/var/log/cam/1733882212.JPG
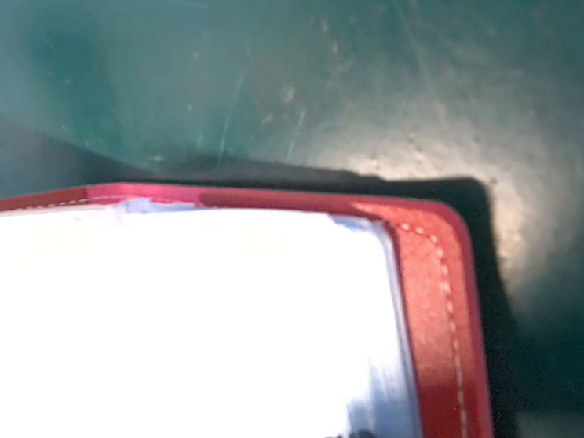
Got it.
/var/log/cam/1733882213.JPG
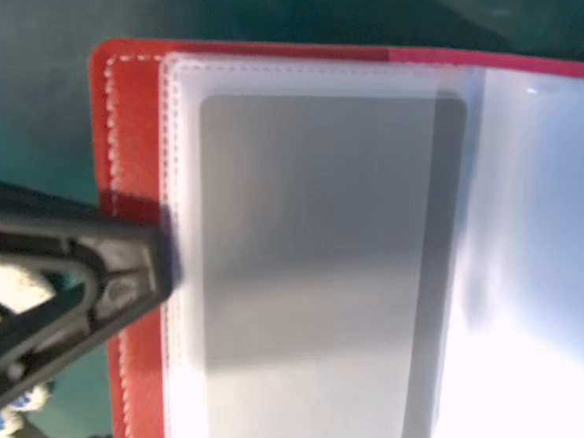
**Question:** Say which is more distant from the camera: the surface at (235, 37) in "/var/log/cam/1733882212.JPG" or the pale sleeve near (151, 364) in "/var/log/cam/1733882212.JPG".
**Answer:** The pale sleeve near (151, 364) in "/var/log/cam/1733882212.JPG".

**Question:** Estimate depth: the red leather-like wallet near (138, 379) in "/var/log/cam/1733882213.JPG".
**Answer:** 11.4 centimeters.

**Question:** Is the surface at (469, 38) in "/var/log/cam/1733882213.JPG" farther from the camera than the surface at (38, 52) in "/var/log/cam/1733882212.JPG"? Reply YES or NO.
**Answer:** NO.

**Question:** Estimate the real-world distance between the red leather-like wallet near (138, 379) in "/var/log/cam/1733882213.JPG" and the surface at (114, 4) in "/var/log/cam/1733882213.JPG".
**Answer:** 9.9 centimeters.

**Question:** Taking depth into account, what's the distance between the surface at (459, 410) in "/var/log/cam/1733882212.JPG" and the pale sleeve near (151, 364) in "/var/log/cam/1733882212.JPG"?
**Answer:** 7.1 centimeters.

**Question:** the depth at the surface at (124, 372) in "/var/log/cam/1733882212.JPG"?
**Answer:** 12.9 centimeters.

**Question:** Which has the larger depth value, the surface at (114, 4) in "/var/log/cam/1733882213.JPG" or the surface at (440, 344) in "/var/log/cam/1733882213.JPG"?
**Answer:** The surface at (114, 4) in "/var/log/cam/1733882213.JPG".

